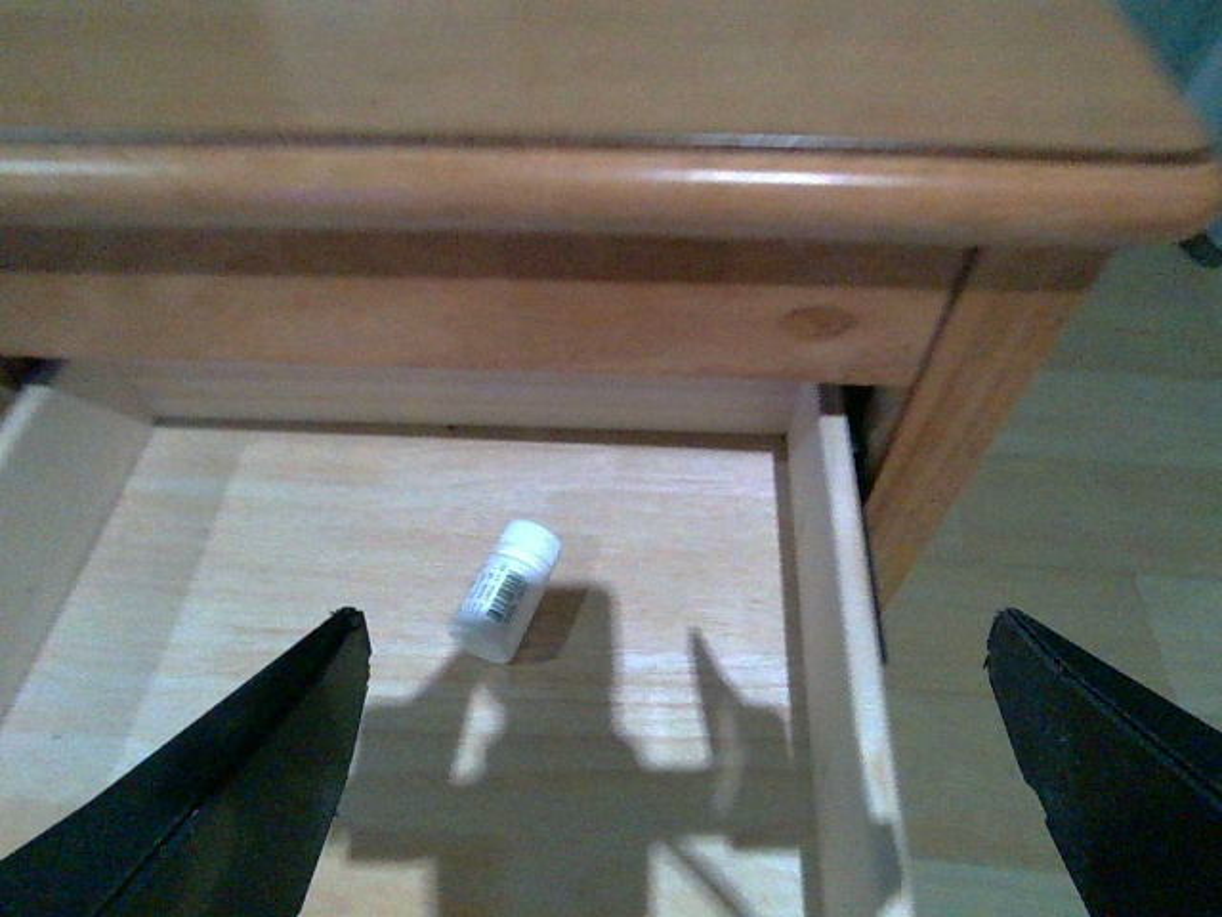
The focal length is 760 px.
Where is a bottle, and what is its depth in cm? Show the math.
Location: (489, 621)
Opposite edges: (474, 655), (538, 526)
Size in pixels = sqrt((538 - 474)**2 + (655 - 526)**2) = 144 px
Physical size ~ 6.0 cm
Depth = focal length * physical size / size in pixels = 760 * 6.0 / 144 = 31.7 cm
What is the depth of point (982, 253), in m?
0.22
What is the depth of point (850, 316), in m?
0.24
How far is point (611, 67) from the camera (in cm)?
21.7
